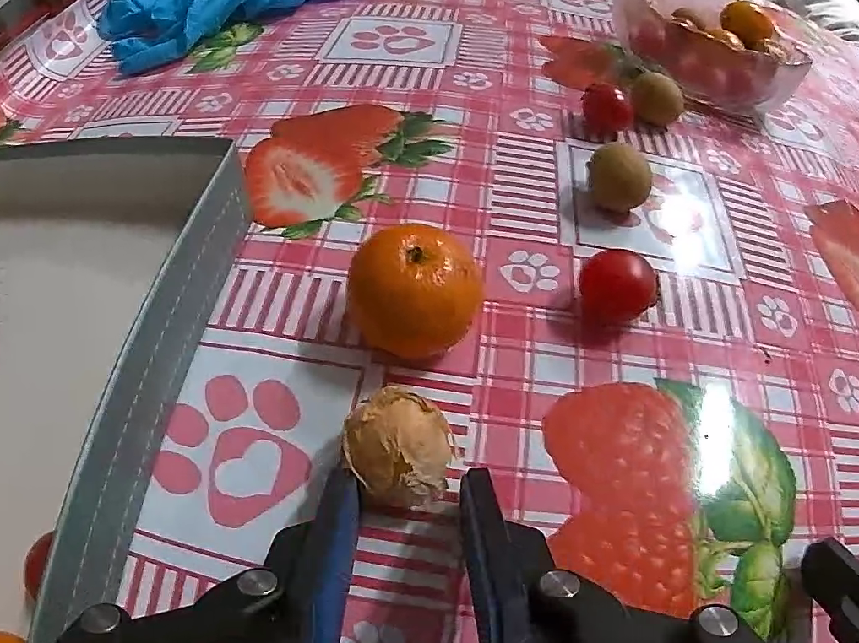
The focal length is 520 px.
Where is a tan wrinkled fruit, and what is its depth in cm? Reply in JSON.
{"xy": [399, 456], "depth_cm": 11.1}
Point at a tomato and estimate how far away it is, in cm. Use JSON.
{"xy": [618, 286], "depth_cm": 14.4}
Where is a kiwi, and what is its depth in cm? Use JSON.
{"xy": [618, 176], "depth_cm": 16.9}
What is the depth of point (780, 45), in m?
0.21
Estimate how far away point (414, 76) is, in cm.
23.7
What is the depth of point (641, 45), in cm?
22.6
